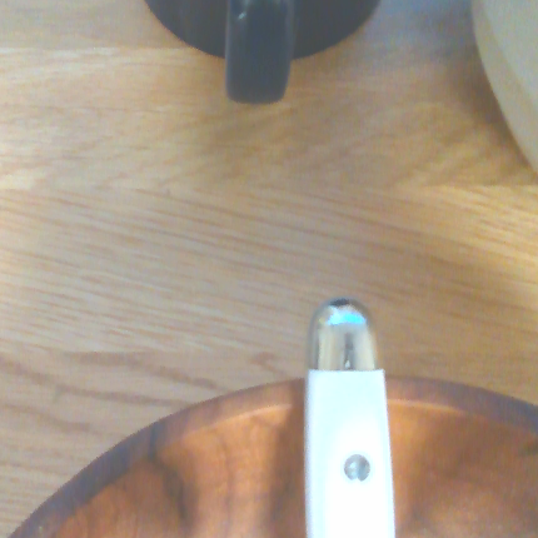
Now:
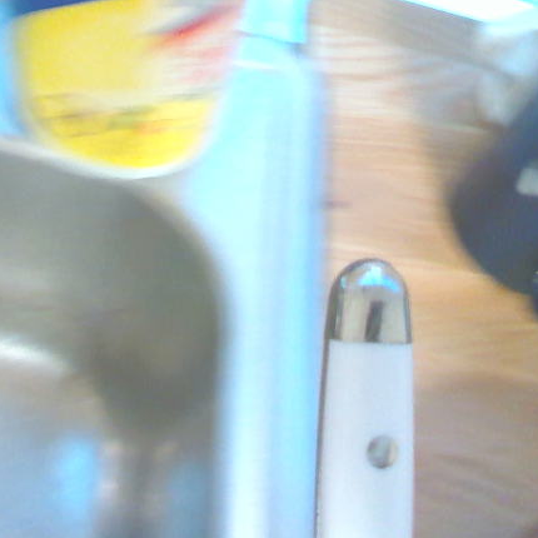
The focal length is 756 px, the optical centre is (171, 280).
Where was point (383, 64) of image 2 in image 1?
out of view
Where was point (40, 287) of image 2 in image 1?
out of view
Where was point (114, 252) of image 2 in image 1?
out of view
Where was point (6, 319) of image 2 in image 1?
out of view
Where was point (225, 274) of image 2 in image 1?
out of view
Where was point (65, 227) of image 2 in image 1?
out of view
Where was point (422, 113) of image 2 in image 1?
out of view
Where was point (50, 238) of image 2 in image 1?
out of view
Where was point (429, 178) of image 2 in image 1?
out of view
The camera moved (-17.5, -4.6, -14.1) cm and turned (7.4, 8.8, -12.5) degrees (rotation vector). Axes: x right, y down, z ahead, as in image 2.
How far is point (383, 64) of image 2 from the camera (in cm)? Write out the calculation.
In image 1: out of view, so can't triangulate
Depth by eye ~ 50.4 cm
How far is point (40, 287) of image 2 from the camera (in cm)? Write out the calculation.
In image 1: out of view, so can't triangulate
Depth by eye ~ 49.3 cm
